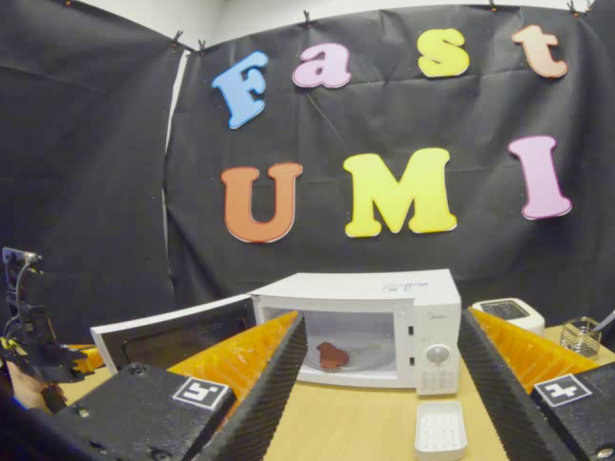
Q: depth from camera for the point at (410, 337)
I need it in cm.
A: 51.3 cm.
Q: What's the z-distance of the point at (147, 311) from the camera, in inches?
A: 39.2 in.
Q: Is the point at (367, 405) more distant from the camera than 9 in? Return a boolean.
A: True
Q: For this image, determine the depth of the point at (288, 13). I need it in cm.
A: 145.1 cm.
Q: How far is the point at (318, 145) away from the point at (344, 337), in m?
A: 0.705 m.
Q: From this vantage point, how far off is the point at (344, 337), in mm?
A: 800 mm.
